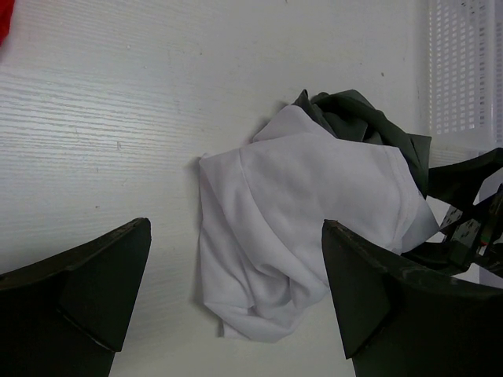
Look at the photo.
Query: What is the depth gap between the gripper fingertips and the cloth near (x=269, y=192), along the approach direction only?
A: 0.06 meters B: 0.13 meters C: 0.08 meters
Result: C: 0.08 meters
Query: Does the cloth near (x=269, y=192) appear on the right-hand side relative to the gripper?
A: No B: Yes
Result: B: Yes
